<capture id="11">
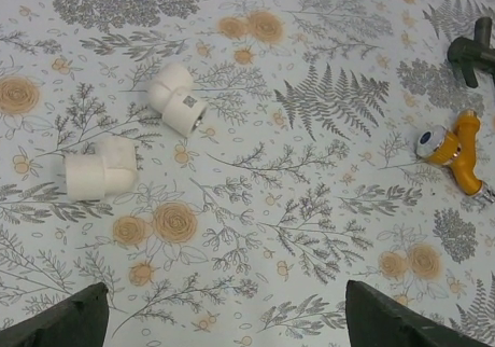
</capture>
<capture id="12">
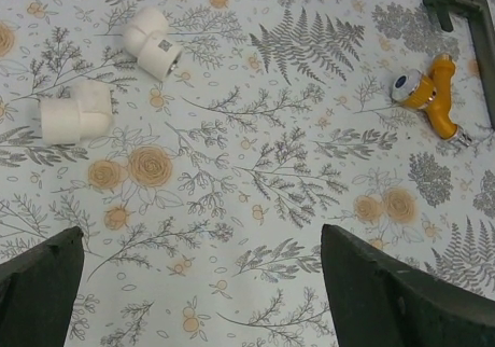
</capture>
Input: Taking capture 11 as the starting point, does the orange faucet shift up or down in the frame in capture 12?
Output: up
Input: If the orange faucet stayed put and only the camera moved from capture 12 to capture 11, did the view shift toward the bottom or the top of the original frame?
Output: the top
